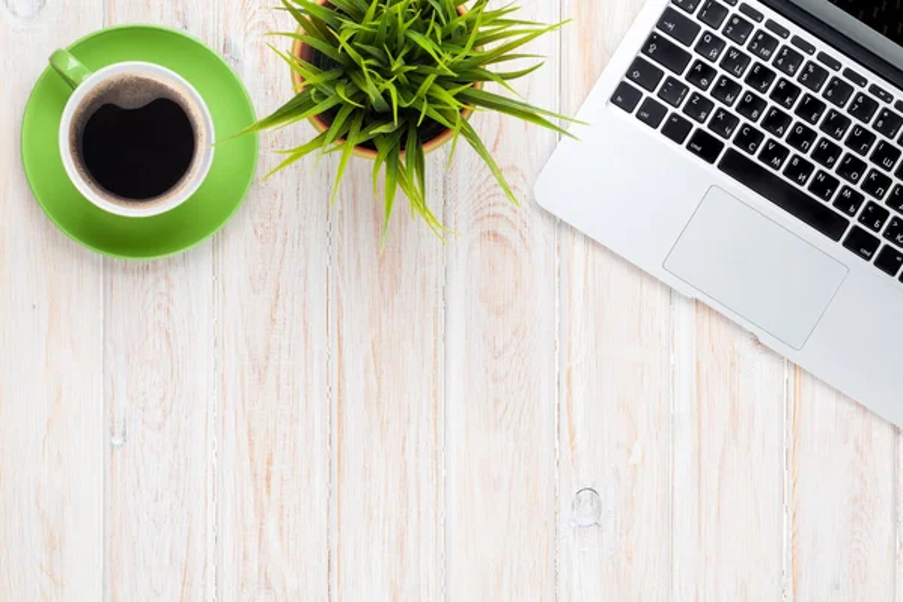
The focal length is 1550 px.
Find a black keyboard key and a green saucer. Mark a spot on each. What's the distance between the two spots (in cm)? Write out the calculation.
Black keyboard key: pixel (783, 194), depth ~ 102.1 cm
Green saucer: pixel (188, 212), depth ~ 99.7 cm
Offset across the image ~ 38.8 cm
Depth offset = 102.1 - 99.7 = 2.4 cm
Straight-line distance = sqrt(offset across the image**2 + depth offset**2) = sqrt(38.8**2 + 2.4**2) = 38.9 cm
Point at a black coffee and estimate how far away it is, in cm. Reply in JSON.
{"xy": [139, 148], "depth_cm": 97.2}
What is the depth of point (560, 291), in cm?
104.4
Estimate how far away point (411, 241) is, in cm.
103.9
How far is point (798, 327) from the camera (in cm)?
103.1
